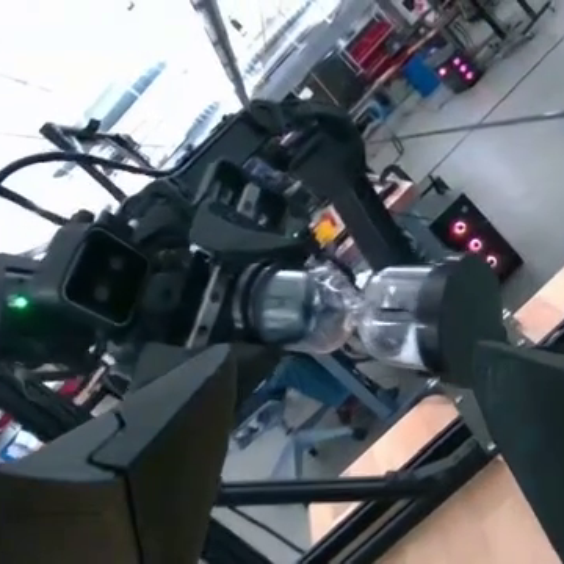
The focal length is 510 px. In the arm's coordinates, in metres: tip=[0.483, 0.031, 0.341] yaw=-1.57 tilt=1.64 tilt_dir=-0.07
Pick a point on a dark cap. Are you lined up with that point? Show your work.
Dark cap: at (464, 328)
Spot straight below the gripper: right of the image
Offset right in the image ≈ 0.018 m (measured parallel to the ground, though from here the point appears left of the landing spot)
Offset up in the image ≈ 0.055 m
Image right, in the arm's axes = (cos(yaw), sin(yaw)) = (cos(-1.57), sin(-1.57)) = (0.001, -1.000)
Image up, in the arm's axes = (-sin(yaw), cos(yaw)) = (1.000, 0.001)
Move = offset right · image right + offset up · image up = 0.018 · (0.001, -1.000) + 0.055 · (1.000, 0.001) = (0.055, -0.018) m
Goal = tip + move = (0.483, 0.031) + (0.055, -0.018) = (0.538, 0.013) m
Distance to move = √(0.055² + (-0.018)²) = 0.058 m
Lined up (within 0.02 m)? 0.058 ≥ 0.02, so no
